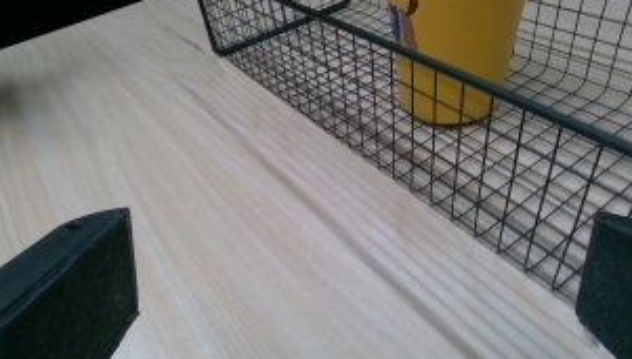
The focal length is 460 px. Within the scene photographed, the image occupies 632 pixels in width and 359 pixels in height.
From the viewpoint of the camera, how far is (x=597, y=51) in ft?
1.031

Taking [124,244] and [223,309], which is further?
[223,309]

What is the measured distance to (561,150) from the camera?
0.242 meters

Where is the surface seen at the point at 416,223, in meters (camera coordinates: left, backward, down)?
(-0.048, -0.218, 0.021)

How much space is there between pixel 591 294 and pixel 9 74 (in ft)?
1.661

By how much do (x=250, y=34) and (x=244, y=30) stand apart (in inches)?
0.87

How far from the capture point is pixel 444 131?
0.267 meters

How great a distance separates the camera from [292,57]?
369 mm

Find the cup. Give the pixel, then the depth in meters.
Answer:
[458, 9], 0.216 meters

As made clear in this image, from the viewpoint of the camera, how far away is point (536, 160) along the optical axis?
0.235 metres

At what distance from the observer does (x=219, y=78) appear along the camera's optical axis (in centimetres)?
36.1

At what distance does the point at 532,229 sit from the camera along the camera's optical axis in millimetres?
204

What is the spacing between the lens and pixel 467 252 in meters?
0.201

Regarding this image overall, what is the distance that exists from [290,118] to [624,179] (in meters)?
0.189

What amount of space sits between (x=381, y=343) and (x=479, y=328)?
0.038 meters

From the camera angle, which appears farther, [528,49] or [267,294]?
[528,49]

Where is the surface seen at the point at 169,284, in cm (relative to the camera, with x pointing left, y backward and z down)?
(6.8, -20.9, 4.9)

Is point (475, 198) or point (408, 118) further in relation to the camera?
point (408, 118)
